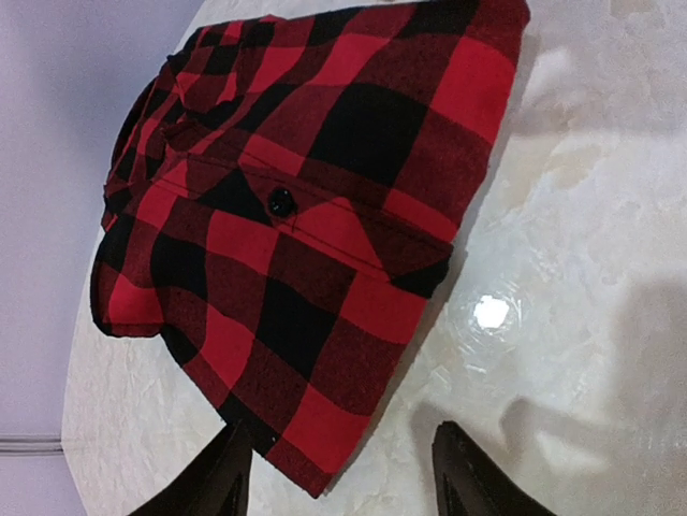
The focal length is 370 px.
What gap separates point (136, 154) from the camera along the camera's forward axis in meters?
0.354

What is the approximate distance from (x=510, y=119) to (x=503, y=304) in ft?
0.279

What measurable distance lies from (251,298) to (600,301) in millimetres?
157

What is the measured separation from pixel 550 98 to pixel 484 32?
1.68 inches

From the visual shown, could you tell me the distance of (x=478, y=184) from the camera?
147mm

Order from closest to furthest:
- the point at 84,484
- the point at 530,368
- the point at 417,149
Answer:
the point at 530,368
the point at 417,149
the point at 84,484

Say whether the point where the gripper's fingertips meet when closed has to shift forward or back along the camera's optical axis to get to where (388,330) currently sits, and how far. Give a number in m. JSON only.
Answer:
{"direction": "forward", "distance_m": 0.053}

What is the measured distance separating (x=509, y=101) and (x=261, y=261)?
0.141m

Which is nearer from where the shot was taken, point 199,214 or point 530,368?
point 530,368

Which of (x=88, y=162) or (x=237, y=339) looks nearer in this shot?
(x=237, y=339)

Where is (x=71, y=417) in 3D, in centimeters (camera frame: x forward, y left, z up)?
(44.7, 44.4, -27.1)

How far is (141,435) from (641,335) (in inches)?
15.40

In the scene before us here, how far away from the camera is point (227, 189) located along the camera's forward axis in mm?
167

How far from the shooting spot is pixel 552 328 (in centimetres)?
12.7

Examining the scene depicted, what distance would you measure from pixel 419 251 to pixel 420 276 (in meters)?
0.010

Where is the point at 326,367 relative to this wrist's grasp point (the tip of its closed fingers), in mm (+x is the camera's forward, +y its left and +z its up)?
(64, 6, 2)

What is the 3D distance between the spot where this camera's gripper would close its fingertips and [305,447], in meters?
0.088

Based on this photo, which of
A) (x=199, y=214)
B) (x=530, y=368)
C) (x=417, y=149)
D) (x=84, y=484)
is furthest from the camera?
(x=84, y=484)

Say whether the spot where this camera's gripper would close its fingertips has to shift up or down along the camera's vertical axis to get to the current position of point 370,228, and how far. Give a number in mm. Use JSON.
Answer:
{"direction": "up", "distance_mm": 62}

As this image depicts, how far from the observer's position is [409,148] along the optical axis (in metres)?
0.149

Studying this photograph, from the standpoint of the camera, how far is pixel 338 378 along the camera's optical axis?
0.504 ft

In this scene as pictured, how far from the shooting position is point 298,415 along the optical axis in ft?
0.553

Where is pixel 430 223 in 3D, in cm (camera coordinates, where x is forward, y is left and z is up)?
(14.4, -3.6, 1.2)

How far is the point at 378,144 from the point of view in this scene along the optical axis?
147 mm

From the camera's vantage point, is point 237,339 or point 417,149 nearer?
point 417,149

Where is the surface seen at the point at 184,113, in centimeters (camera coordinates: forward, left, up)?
(31.2, 15.0, 13.3)

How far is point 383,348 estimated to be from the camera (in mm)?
147
